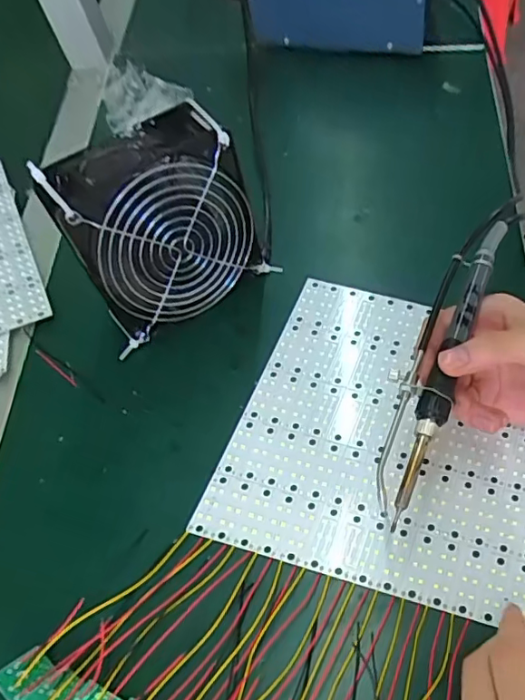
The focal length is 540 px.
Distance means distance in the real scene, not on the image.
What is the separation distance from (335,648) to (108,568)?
0.502 feet

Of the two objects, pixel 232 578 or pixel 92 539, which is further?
pixel 92 539

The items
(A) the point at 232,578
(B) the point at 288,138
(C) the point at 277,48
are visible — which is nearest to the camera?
(A) the point at 232,578

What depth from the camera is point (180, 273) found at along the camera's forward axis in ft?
1.398

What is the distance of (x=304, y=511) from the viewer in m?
0.339

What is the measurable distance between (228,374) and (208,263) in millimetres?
81

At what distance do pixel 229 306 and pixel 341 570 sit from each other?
230 mm

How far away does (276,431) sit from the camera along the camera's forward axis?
0.383m

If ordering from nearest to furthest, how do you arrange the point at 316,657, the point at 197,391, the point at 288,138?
1. the point at 316,657
2. the point at 197,391
3. the point at 288,138

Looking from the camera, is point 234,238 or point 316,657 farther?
point 234,238

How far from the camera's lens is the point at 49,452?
1.329 ft

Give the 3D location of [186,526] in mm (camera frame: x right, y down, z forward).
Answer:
(-49, 117, 348)

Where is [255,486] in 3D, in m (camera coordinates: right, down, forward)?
(-0.005, 0.094, 0.359)

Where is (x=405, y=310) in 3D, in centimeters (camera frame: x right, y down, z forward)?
(11.4, -2.7, 42.9)

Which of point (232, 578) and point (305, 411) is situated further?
point (305, 411)

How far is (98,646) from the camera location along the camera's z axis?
30.3 centimetres

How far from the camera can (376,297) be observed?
441 mm

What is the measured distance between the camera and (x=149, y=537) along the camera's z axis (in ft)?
1.146

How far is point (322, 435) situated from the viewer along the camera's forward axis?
37.4 centimetres

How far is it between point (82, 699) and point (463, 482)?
0.261 metres

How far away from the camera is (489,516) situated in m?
0.313

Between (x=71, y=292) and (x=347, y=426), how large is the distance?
0.254 meters

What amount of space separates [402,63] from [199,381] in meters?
0.426
